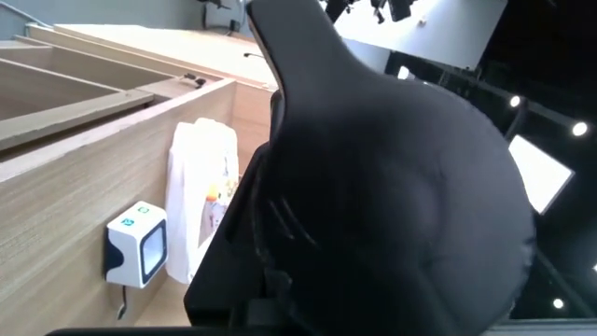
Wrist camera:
estimated depth of point column 14, row 72: 70.2cm
distance camera to point column 7, row 250: 30.7cm
point column 134, row 74 depth estimate: 95.4cm
farther from camera (point column 99, row 172 vs point column 187, row 141): Point column 187, row 141
point column 53, row 267 depth (from camera): 37.5cm
